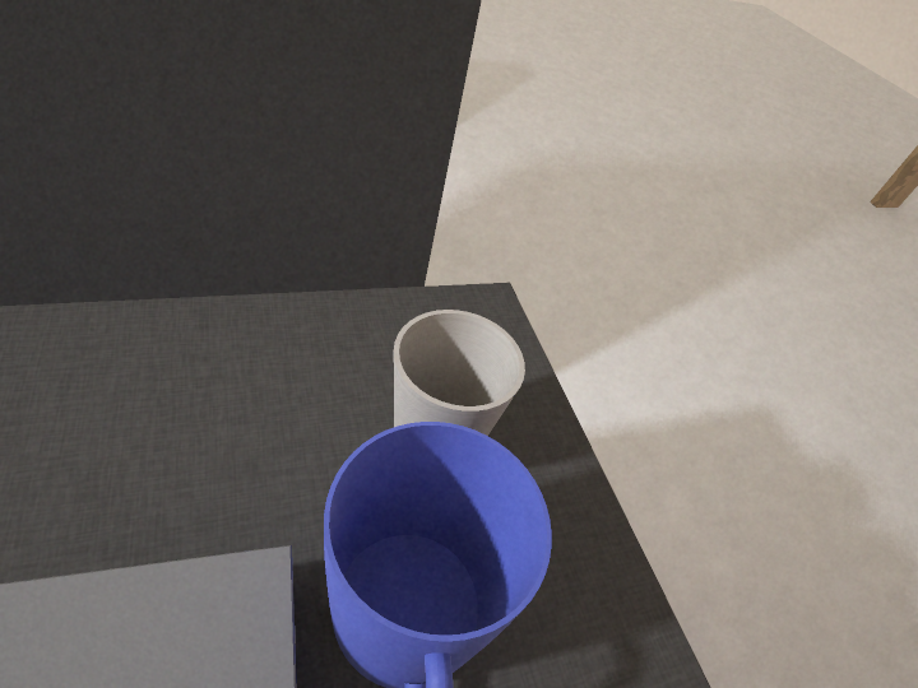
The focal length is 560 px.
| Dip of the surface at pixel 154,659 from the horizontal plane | 0 degrees |
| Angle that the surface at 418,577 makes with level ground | 0 degrees |
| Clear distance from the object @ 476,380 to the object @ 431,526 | 0.02 meters |
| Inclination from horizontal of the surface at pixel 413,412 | 83 degrees |
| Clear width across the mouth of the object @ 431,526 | 0.09 meters |
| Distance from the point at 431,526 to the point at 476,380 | 0.09 meters |
